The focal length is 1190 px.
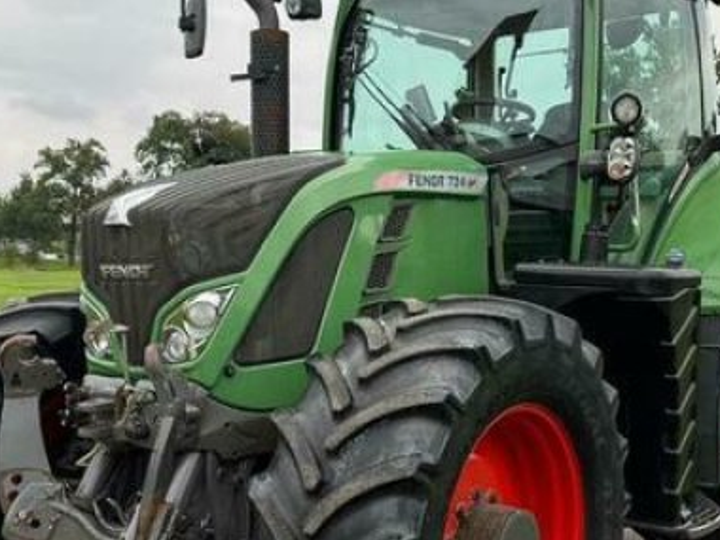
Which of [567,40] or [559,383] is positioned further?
[567,40]

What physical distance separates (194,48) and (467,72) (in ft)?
3.90

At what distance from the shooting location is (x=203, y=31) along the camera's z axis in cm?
503

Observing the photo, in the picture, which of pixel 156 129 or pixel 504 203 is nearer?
pixel 504 203

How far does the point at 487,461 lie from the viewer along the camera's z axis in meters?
3.54

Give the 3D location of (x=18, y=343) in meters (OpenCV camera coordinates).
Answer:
(-1.08, 0.23, 3.77)

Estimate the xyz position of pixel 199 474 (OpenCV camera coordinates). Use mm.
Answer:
(-448, 572, 3315)

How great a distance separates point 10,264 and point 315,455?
80.7 m

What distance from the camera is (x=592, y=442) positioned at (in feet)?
11.8

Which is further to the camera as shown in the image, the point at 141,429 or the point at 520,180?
the point at 520,180

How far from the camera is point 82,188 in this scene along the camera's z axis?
76149 millimetres

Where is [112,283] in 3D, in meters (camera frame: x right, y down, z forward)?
(-0.75, 0.04, 3.66)

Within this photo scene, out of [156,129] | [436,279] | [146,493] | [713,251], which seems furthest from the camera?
[156,129]

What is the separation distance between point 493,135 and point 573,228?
465mm

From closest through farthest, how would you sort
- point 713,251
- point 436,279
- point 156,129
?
point 436,279 → point 713,251 → point 156,129

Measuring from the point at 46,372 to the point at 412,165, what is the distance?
132 centimetres

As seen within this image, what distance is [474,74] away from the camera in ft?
15.2

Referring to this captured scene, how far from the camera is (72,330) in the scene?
13.6 feet

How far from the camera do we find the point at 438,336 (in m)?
3.17

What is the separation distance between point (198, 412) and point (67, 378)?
0.96m

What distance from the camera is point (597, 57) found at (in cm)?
453

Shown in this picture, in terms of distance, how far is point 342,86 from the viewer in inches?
201

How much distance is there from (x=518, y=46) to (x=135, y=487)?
223 centimetres
